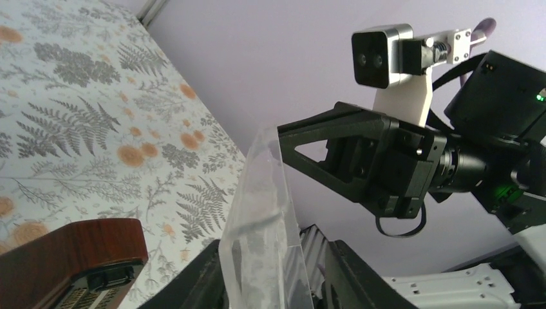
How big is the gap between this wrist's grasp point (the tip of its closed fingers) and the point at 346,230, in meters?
0.700

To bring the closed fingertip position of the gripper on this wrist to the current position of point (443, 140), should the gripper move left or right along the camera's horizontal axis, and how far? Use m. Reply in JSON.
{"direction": "right", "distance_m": 0.114}

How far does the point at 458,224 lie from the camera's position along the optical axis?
65.9 cm

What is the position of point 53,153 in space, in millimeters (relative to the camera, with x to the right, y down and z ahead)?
(-279, 0, 348)

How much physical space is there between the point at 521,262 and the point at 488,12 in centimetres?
46.3

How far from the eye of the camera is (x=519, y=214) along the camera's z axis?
0.784 ft

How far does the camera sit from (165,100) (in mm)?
593

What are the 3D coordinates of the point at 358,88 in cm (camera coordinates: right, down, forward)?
(19.5, -15.1, 64.5)

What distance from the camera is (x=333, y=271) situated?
8.2 centimetres

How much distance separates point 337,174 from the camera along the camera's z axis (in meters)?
0.215

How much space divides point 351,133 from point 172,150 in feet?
1.335

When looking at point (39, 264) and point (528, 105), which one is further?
point (528, 105)

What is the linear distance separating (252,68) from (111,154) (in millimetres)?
410

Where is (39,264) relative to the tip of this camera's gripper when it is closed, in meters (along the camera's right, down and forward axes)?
(-0.115, 0.019, 0.038)

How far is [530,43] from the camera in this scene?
1.761 ft

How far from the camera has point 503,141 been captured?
219mm

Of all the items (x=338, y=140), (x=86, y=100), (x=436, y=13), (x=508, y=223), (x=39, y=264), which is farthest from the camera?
(x=436, y=13)

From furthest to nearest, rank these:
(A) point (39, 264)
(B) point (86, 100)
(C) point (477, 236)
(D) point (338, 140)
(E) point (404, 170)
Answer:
(C) point (477, 236) > (B) point (86, 100) > (D) point (338, 140) > (E) point (404, 170) > (A) point (39, 264)

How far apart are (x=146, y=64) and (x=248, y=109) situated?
0.260 m

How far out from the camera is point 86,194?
0.349 m

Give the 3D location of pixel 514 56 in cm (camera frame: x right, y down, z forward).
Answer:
(47.9, -19.2, 54.9)

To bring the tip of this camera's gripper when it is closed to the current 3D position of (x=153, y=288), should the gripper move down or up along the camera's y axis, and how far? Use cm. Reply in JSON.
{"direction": "down", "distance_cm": 13.2}

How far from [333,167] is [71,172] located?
331 millimetres

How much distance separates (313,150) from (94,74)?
482mm

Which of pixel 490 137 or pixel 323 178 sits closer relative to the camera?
pixel 323 178

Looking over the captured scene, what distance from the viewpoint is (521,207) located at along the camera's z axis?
0.773 ft
